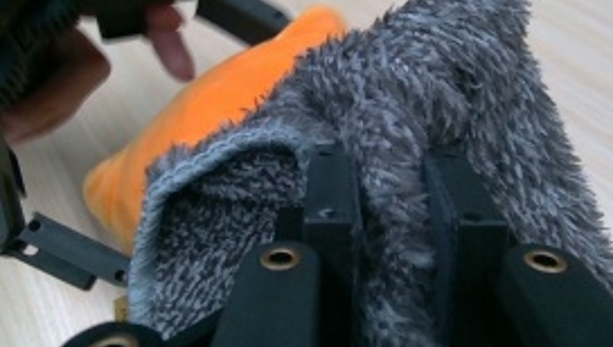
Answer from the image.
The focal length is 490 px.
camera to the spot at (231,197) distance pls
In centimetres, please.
10.3cm

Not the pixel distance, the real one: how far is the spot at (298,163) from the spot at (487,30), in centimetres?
5.2cm

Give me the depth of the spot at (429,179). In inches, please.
3.5in

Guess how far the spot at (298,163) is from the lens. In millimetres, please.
101mm

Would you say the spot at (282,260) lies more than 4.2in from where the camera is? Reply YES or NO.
NO

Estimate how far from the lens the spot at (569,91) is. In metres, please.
0.258m

